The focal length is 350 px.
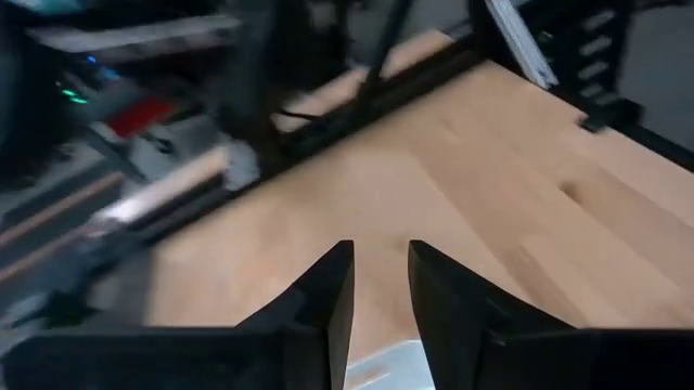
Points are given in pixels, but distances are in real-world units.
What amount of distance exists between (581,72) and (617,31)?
0.239 feet

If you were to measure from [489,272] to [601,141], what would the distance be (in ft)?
0.631

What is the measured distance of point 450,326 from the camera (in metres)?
0.076

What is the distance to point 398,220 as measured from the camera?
40.0 cm

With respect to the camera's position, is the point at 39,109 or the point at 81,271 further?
the point at 81,271

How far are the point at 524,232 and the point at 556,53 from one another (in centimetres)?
37.1

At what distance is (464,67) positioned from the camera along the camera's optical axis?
1.750ft

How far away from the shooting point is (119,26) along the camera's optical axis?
0.158 metres

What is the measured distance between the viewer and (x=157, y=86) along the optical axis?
0.595 ft

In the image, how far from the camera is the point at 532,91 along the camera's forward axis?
453 mm

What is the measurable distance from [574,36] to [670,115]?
0.247m

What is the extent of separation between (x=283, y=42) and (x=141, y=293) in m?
0.446

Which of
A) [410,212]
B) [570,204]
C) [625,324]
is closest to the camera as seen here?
[625,324]

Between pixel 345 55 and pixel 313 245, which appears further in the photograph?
pixel 313 245

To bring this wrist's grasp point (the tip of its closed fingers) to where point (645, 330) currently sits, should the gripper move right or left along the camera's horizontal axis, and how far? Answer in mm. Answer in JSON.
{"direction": "right", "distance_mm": 19}

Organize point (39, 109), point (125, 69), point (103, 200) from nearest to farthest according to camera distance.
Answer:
point (39, 109) < point (125, 69) < point (103, 200)

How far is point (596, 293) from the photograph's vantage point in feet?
0.912

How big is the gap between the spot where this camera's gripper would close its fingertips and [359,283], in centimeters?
26.7

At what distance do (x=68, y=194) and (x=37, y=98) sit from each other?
3.597 m

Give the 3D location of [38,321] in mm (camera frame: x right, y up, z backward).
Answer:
(-347, -136, -387)

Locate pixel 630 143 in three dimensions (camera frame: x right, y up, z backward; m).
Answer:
(0.284, 0.056, -0.352)

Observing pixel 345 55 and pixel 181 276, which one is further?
pixel 181 276

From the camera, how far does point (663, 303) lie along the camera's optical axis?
0.257 m

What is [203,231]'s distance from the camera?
0.528m

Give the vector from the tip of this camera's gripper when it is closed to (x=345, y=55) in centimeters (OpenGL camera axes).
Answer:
(-1.3, 9.5, -7.6)

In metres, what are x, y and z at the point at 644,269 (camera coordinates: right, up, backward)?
(0.234, -0.056, -0.276)

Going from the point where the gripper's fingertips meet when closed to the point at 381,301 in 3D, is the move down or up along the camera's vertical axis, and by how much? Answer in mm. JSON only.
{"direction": "down", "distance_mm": 82}
